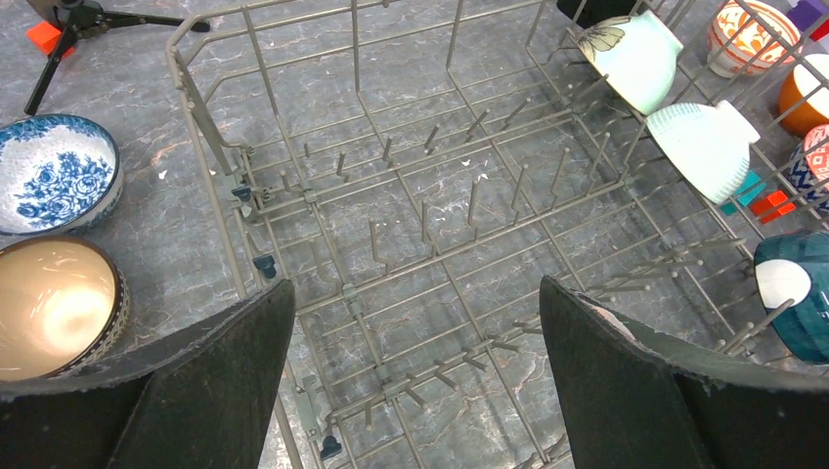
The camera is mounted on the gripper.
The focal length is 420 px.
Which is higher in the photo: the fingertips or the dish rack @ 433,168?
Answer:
In the photo, the dish rack @ 433,168 appears higher than the fingertips.
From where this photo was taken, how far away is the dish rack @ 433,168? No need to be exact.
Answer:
Estimated at 18 in.
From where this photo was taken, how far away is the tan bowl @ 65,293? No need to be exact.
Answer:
Estimated at 14 in.
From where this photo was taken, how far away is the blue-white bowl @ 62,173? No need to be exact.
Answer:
Estimated at 16 in.
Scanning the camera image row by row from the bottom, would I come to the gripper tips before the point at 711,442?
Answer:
No.
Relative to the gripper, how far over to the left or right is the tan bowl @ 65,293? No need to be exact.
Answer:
Maybe 12 in left.
